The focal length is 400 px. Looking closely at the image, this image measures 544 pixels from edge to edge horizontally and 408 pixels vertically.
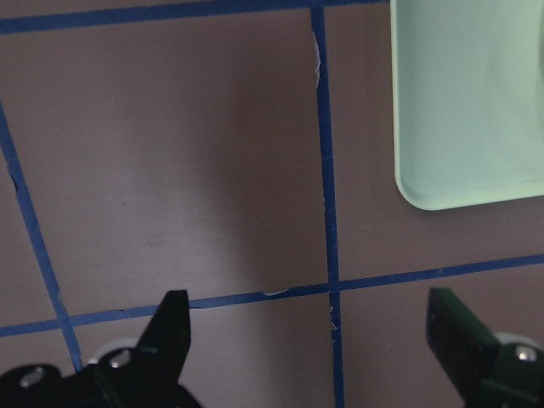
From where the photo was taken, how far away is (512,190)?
0.34m

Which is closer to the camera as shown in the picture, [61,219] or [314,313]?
[61,219]

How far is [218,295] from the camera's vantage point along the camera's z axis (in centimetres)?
35.2

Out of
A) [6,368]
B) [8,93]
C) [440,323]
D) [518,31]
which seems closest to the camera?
[440,323]

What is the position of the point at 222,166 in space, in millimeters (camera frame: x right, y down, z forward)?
(-45, -29, 317)

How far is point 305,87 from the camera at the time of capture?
30.5 cm

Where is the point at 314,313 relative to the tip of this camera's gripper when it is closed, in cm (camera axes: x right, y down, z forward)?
(2.1, 6.4, 20.9)

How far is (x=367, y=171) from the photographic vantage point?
33.0 centimetres

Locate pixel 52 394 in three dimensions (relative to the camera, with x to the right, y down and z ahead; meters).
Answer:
(-0.052, 0.044, 0.091)

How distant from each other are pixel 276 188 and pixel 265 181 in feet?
0.04

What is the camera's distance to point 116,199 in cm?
31.6

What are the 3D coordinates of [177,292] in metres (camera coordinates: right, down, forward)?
(-0.035, 0.031, 0.138)

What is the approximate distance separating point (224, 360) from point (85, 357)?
12.5cm

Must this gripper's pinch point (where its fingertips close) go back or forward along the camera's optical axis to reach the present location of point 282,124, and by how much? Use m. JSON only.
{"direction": "forward", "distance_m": 0.152}

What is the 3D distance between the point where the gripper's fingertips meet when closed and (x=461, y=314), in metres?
0.06

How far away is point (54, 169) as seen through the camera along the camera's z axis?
304 millimetres

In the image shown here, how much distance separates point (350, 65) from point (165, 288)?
0.24 metres

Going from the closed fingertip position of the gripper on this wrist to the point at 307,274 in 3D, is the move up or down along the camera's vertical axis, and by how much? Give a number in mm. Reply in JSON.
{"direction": "down", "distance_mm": 26}

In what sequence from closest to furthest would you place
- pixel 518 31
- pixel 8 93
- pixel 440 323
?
1. pixel 440 323
2. pixel 8 93
3. pixel 518 31

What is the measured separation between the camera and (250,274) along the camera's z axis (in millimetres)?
349

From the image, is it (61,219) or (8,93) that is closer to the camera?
(8,93)

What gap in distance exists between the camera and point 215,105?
0.30 m

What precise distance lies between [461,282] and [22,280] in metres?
0.39

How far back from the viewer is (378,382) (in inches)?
15.81

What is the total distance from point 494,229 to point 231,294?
0.24m

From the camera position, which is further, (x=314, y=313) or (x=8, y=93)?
(x=314, y=313)

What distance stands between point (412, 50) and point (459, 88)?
1.99 inches
